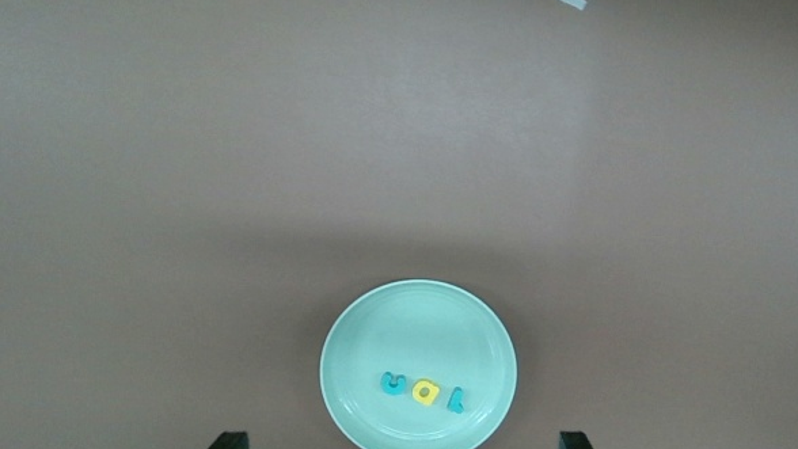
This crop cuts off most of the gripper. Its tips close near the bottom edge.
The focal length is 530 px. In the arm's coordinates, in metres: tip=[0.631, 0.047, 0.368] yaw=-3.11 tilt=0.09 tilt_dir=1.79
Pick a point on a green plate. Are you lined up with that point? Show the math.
Green plate: pixel (414, 322)
Where the gripper would land: (421, 239)
Error right in the picture ≈ -0.010 m
Error up in the picture ≈ -0.085 m
Picture right, in the arm's axes = (cos(yaw), sin(yaw)) = (cos(-3.11), sin(-3.11)) = (-1.000, -0.032)
Picture up, in the arm's axes = (-sin(yaw), cos(yaw)) = (0.032, -1.000)
Move = error right × picture right + error up × picture up = -0.010 × (-1.000, -0.032) + (-0.085) × (0.032, -1.000) = (0.007, 0.085) m
Goal = tip + move = (0.631, 0.047) + (0.007, 0.085) = (0.638, 0.132) m
Distance to move = √(0.007² + 0.085²) = 0.085 m
Lined up (within 0.02 m)? 0.085 ≥ 0.02, so no
